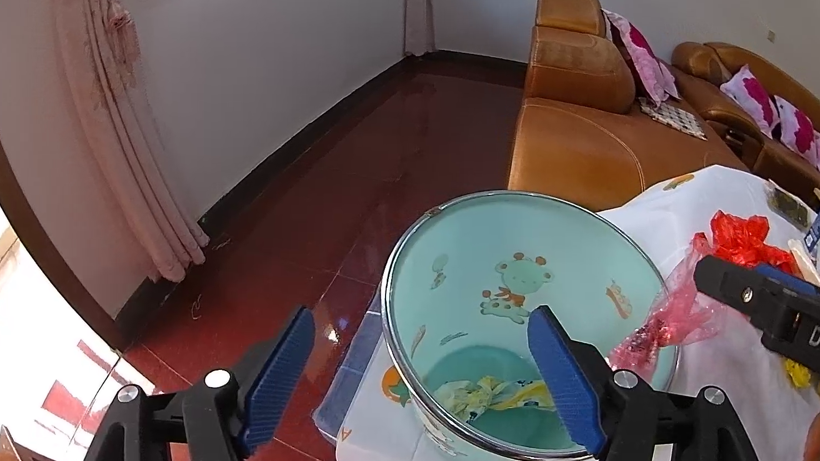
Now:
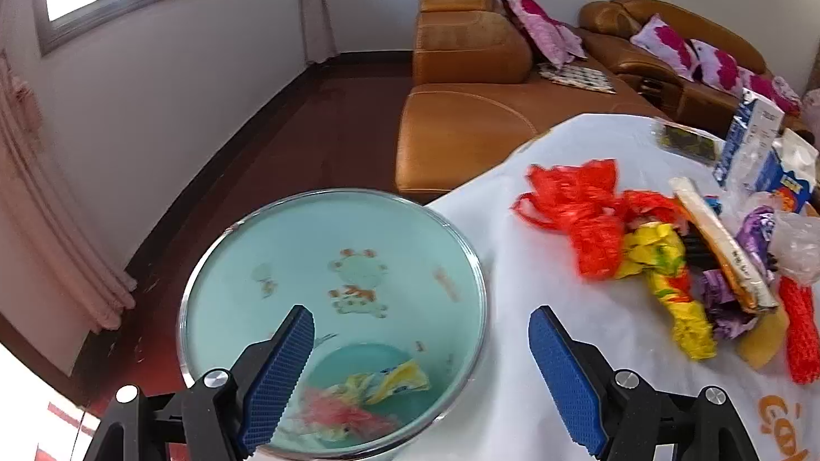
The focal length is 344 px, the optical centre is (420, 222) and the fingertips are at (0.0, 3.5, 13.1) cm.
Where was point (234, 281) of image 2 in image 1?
[419, 267]
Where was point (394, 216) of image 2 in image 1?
[580, 228]
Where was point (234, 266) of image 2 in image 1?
[423, 253]
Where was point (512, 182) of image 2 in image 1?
[676, 218]
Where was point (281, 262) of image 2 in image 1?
[457, 256]
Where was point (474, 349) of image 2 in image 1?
[669, 370]
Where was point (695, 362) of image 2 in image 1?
[795, 390]
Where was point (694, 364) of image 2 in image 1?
[795, 391]
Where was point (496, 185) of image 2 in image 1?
[659, 217]
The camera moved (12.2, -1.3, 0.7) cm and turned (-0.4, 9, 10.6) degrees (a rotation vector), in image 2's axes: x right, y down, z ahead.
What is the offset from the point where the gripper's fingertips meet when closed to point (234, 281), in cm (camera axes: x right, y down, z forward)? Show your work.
Same point in image 1: (419, 267)
Lens distortion: too large to triangulate
Depth by eye ≈ 25.9 cm
Right of the camera ≈ -15.9 cm
Down from the camera ≈ 5.0 cm
Offset = (right, down, depth) - fingertips = (-15.9, 5.0, 25.9) - (0.0, 3.5, 13.1) = (-15.9, 1.5, 12.8) cm
Between the fingers? no
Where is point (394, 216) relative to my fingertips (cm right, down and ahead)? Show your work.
Same point in image 1: (580, 228)
Lens distortion: too large to triangulate
Depth by eye ≈ 29.6 cm
Right of the camera = (x - centre x) · depth / focal length = (394 - 420) · 29.6 / 344 = -2.2 cm
Down from the camera = (y - centre y) · depth / focal length = (216 - 222) · 29.6 / 344 = -0.5 cm
Offset = (right, down, depth) - fingertips = (-2.2, -0.5, 29.6) - (0.0, 3.5, 13.1) = (-2.2, -4.0, 16.5) cm
Between the fingers? no
